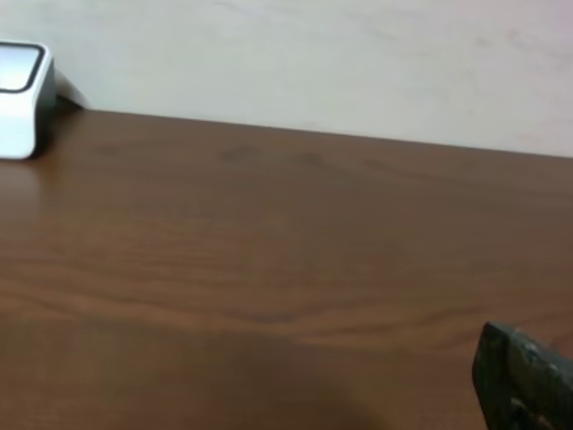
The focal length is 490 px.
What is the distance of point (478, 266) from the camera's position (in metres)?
0.427

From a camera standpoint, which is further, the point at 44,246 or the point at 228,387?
the point at 44,246

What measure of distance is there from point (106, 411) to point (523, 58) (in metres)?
0.558

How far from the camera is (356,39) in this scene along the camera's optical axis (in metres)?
0.553

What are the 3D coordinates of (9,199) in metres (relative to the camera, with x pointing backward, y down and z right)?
(-0.394, -0.012, -0.239)

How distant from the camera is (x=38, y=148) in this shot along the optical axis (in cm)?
47.3

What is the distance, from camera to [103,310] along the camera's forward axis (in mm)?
315

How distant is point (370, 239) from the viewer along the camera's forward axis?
0.435 m

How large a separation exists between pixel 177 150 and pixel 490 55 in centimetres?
36.6

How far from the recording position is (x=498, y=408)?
0.303 ft

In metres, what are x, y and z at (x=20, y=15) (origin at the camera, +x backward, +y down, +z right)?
(-0.508, -0.226, -0.301)

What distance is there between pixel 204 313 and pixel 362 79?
0.362m

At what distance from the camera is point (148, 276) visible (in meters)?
0.349

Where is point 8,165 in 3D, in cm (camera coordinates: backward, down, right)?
(-43.9, -4.7, -26.9)

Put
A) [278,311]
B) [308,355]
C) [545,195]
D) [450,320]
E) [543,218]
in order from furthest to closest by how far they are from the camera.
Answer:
[545,195] → [543,218] → [450,320] → [278,311] → [308,355]

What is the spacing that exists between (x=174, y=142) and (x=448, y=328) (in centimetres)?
33.0

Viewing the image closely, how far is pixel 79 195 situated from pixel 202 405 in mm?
235

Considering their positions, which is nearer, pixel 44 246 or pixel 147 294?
pixel 147 294

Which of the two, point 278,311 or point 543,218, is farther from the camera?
point 543,218

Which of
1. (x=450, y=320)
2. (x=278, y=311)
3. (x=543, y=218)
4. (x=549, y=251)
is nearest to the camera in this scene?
(x=278, y=311)

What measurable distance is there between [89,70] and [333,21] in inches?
11.30

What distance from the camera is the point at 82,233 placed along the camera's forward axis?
0.377m

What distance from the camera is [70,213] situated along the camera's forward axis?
39.5 centimetres
